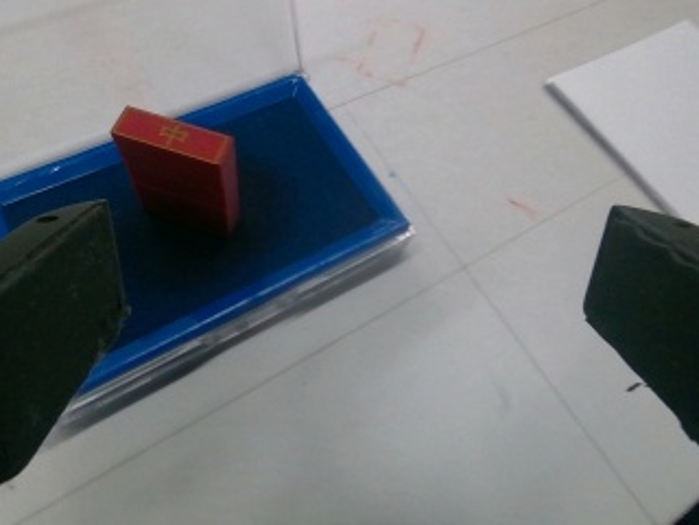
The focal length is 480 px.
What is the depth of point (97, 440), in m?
0.149
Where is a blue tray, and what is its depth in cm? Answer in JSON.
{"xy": [322, 217], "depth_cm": 17.4}
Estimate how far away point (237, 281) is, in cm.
16.0
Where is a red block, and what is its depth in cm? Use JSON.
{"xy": [178, 156], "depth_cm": 13.3}
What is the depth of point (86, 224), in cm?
7.6
